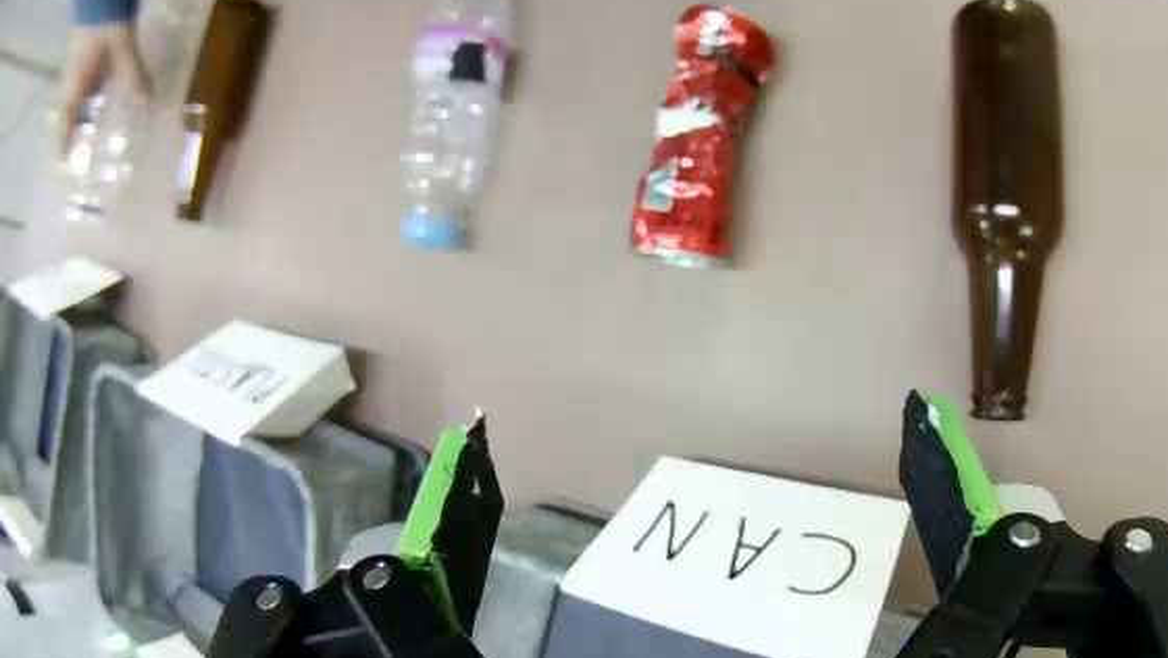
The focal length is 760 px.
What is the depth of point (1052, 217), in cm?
30.9
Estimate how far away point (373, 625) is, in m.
0.09
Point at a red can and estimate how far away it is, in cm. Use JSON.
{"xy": [723, 51], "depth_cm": 36.9}
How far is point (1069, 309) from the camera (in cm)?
33.7
